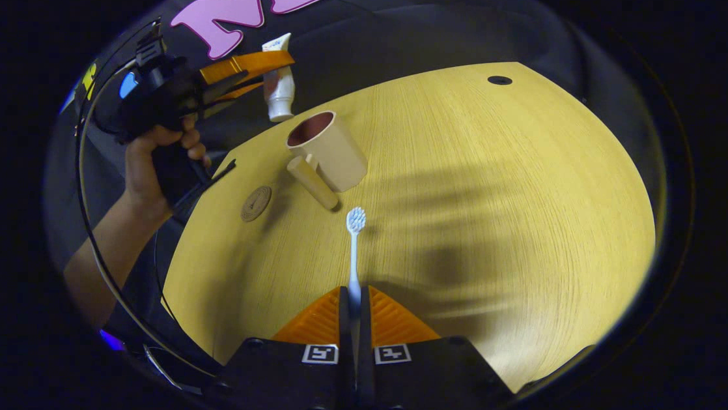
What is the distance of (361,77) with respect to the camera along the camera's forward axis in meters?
0.43

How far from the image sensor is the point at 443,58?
35.3 centimetres

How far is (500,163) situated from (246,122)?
2.337ft

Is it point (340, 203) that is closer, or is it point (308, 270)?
point (308, 270)

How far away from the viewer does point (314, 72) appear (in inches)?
16.04

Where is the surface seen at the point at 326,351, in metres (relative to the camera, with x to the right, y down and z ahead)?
(-0.013, 0.066, 0.063)

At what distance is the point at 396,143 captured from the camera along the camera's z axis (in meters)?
0.30

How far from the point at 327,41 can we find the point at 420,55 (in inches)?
8.44

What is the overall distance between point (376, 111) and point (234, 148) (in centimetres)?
64.0

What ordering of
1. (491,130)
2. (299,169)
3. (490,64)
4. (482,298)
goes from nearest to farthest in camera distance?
(482,298), (299,169), (491,130), (490,64)

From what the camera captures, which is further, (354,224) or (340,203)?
(340,203)

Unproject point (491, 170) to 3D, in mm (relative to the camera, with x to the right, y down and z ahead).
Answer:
(148, -44, 207)

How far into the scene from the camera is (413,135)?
299 mm

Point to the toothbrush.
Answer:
[354, 246]

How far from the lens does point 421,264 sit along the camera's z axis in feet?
0.62

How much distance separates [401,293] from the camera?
18.0 cm

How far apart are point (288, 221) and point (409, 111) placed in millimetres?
299

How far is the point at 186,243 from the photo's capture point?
0.46 meters
